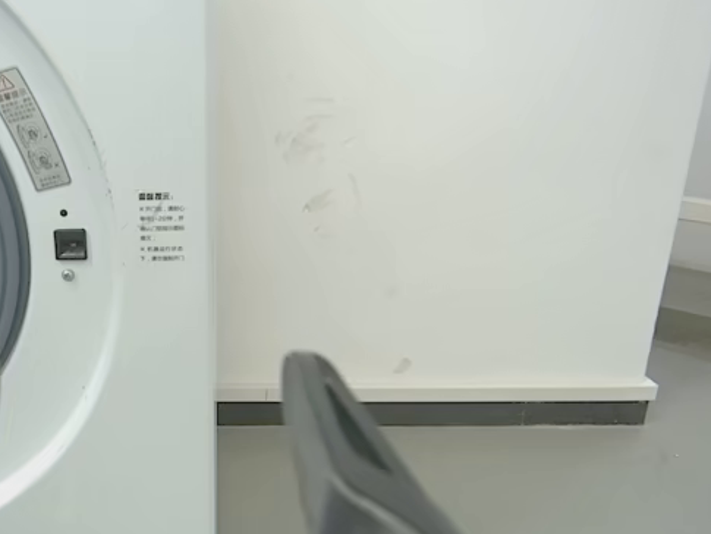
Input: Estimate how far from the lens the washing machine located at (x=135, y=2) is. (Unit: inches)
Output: The range from the camera to the washing machine located at (x=135, y=2) is 16.4 inches.
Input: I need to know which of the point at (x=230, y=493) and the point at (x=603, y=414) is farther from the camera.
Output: Comparing the point at (x=230, y=493) with the point at (x=603, y=414), the object at greater depth is the point at (x=603, y=414).
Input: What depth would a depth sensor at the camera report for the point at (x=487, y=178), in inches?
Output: From the viewpoint of this photo, the point at (x=487, y=178) is 44.2 inches away.
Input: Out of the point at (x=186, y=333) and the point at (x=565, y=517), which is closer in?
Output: In the depth comparison of the point at (x=186, y=333) and the point at (x=565, y=517), the closer one is the point at (x=186, y=333).
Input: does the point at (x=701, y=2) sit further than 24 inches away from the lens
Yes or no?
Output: Yes
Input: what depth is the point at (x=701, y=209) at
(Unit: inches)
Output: Seen from the camera, the point at (x=701, y=209) lies at a depth of 68.3 inches.
